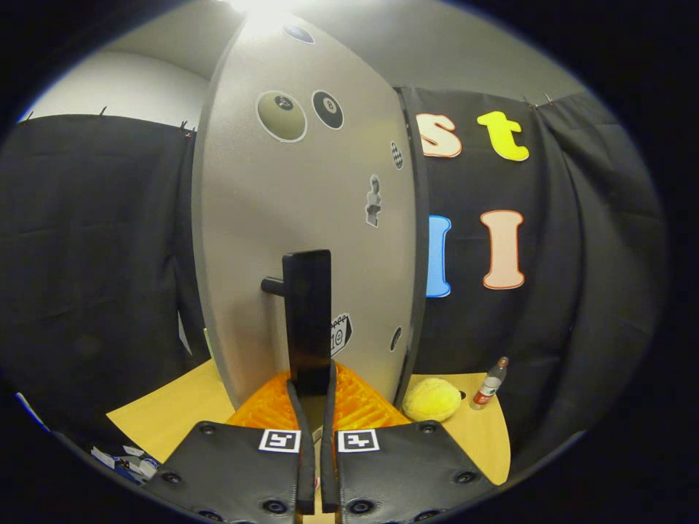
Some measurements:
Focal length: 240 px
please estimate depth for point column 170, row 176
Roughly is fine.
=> Around 80 cm
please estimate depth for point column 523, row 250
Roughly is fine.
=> Around 67 cm
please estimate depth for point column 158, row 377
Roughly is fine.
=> Around 72 cm
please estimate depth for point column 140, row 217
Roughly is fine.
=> Around 70 cm
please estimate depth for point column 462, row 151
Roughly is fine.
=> Around 67 cm
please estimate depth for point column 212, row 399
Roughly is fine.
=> Around 55 cm
